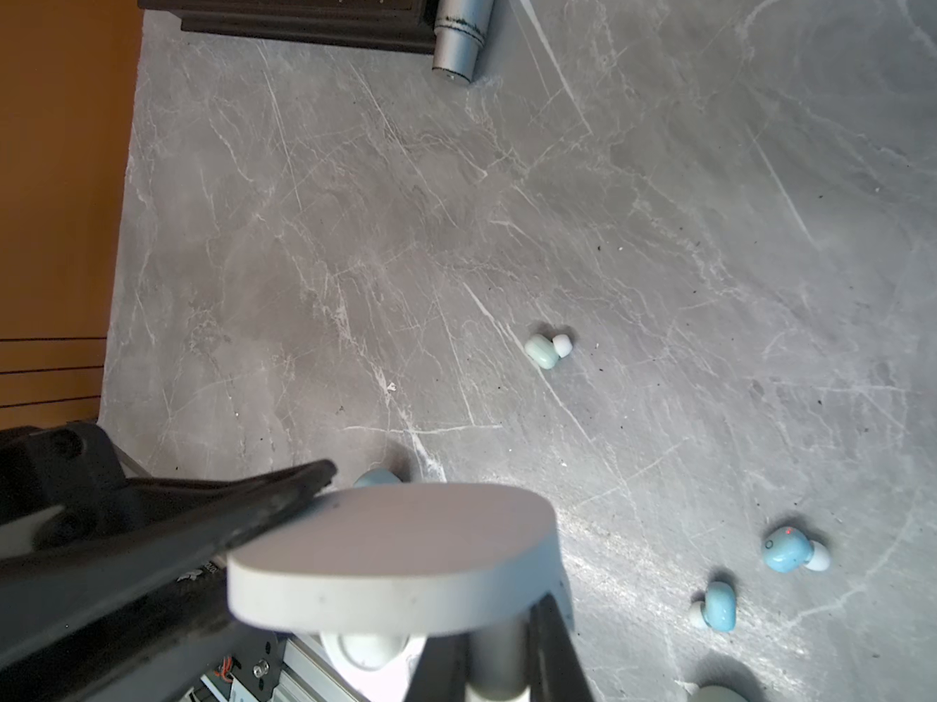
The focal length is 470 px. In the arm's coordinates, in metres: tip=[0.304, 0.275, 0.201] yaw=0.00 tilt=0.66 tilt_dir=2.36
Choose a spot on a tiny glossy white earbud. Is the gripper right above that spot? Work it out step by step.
Tiny glossy white earbud: pixel (499, 669)
Where the gripper would land: (658, 438)
Error right in the image: about 0.007 m (measured in the arm's xy plane; from this camera angle, the point appears left of the landing spot)
Error up in the image: about -0.001 m
Image right, in the arm's axes = (cos(yaw), sin(yaw)) = (cos(0.00), sin(0.00)) = (1.000, 0.000)
Image up, in the arm's axes = (-sin(yaw), cos(yaw)) = (0.000, 1.000)
Move = error right * image right + error up * image up = 0.007 * (1.000, 0.000) + (-0.001) * (0.000, 1.000) = (0.007, -0.001) m
New position = tip + move = (0.304, 0.275) + (0.007, -0.001) = (0.311, 0.274) m
Distance to move = sqrt(0.007^2 + (-0.001)^2) = 0.007 m
Lined up (within 0.02 m)? 0.007 < 0.02, so yes
